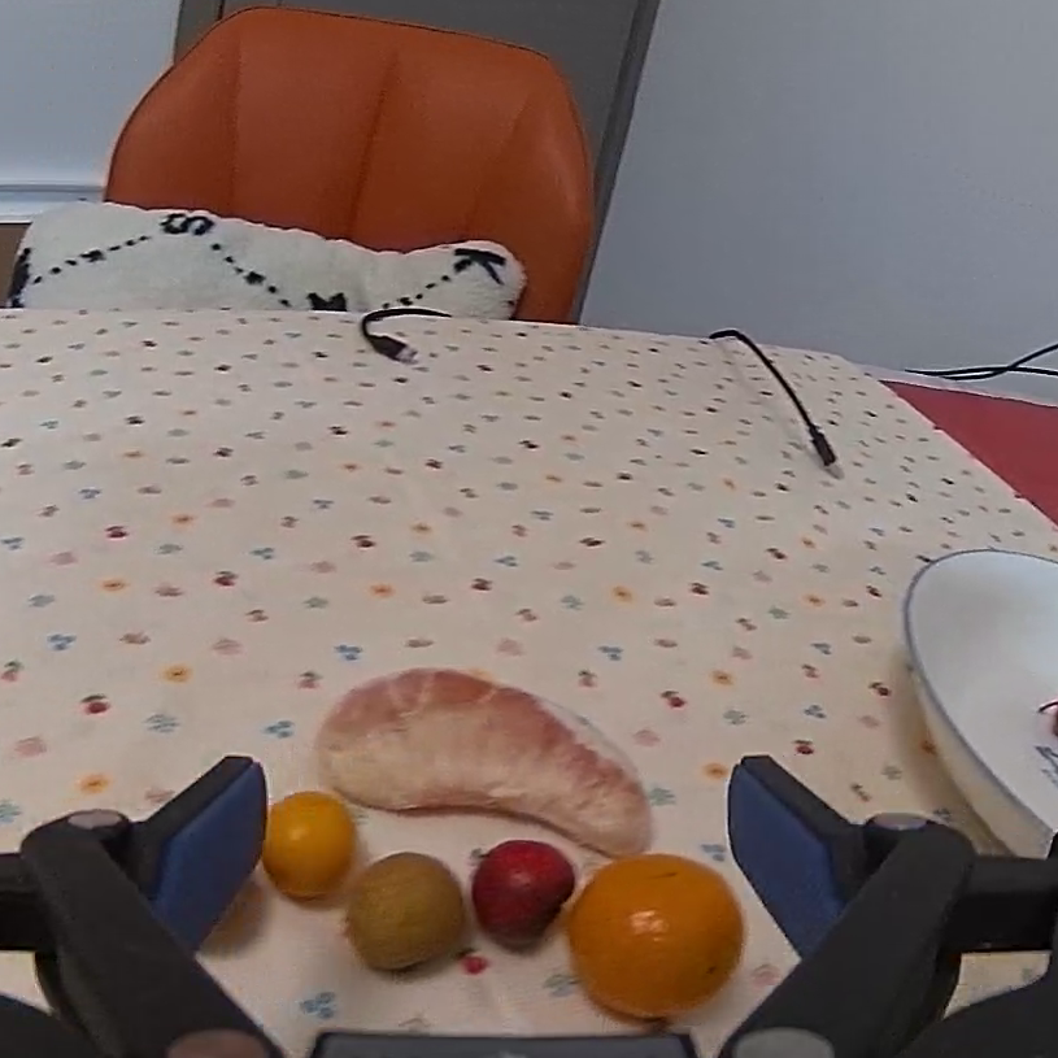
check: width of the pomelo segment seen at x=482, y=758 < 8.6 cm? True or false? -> true
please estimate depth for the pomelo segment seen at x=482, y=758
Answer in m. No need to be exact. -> Estimated at 0.24 m.
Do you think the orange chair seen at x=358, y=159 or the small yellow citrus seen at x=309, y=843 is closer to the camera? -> The small yellow citrus, it seems.
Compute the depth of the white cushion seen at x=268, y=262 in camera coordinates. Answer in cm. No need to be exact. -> I'd estimate 82 cm.
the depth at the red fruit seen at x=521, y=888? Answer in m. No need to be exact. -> About 0.20 m.
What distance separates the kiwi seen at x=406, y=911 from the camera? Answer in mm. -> Somewhere near 191 mm.
